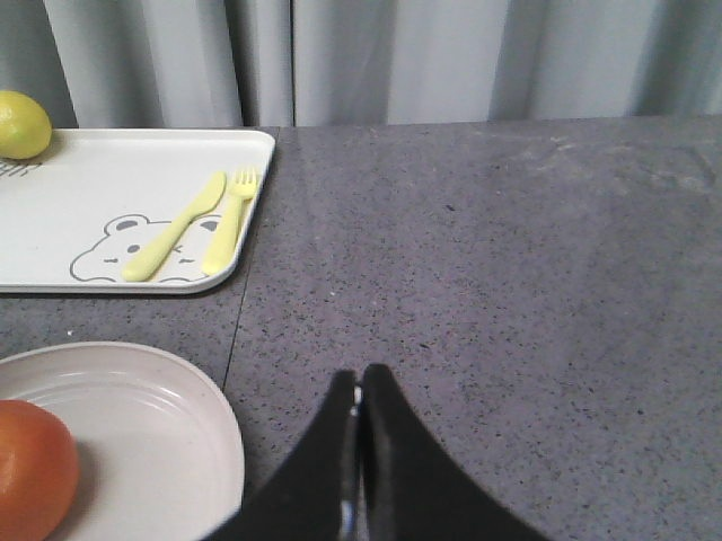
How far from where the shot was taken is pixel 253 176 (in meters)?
0.523

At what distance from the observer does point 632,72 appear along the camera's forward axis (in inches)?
24.91

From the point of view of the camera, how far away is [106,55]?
0.615 meters

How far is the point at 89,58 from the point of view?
60.5 cm

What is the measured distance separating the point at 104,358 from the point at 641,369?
12.55 inches

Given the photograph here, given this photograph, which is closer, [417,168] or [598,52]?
[417,168]

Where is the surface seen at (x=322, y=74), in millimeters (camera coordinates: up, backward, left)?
(203, -621, 39)

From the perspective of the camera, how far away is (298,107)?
0.642 meters

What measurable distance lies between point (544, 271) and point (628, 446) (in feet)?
0.502

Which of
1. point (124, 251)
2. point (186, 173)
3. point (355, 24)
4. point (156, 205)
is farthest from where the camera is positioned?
point (355, 24)

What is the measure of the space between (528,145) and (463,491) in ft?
1.885

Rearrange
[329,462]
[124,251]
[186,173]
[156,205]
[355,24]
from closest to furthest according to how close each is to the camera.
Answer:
[329,462] < [124,251] < [156,205] < [186,173] < [355,24]

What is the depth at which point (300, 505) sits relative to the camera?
2.67 inches

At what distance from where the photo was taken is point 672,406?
0.316 meters

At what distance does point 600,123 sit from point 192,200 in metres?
0.463

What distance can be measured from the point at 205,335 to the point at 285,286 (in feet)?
0.226

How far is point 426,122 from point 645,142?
0.783 feet

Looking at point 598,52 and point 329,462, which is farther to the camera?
point 598,52

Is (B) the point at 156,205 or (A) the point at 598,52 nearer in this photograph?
(B) the point at 156,205

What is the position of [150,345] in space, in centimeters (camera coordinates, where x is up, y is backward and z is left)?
(-5.7, -36.2, 13.4)

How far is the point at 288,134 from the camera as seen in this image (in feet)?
2.063

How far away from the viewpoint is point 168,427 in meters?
0.304

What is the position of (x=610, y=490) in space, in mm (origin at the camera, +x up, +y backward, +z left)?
(-115, -275, -124)
